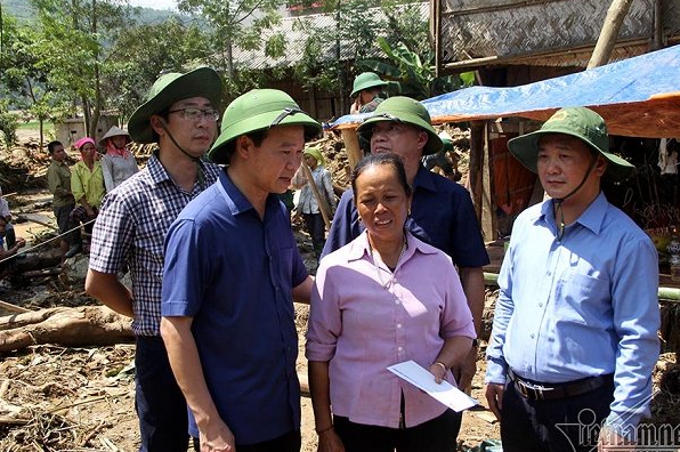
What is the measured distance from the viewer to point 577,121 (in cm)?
226

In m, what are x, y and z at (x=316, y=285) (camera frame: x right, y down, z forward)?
(-0.08, 0.21, 2.23)

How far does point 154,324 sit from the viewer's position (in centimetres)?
251

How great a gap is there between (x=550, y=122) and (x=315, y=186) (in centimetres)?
652

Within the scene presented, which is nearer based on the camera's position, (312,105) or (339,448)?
(339,448)

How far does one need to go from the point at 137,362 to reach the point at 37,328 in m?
3.78

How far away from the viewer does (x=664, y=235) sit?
6112 mm

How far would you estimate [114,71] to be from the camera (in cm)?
2262

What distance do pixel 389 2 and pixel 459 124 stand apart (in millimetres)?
8417

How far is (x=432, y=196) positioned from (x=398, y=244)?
53 centimetres

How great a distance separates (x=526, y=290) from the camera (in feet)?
7.82

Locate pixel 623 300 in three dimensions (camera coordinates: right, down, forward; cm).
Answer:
(94, 25, 214)

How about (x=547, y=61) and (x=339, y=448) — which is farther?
(x=547, y=61)

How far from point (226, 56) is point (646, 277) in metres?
19.8

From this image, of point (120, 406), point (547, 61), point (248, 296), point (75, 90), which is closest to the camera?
point (248, 296)

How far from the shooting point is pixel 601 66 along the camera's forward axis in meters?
4.65

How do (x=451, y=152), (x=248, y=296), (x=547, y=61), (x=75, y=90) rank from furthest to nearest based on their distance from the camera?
(x=75, y=90)
(x=451, y=152)
(x=547, y=61)
(x=248, y=296)

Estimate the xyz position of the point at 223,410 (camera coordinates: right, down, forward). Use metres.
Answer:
(-0.35, 0.55, 1.96)

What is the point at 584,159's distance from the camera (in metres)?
2.30

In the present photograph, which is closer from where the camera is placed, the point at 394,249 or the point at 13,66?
the point at 394,249

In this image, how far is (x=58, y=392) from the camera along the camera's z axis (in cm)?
507

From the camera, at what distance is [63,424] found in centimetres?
450

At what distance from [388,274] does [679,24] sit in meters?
6.52
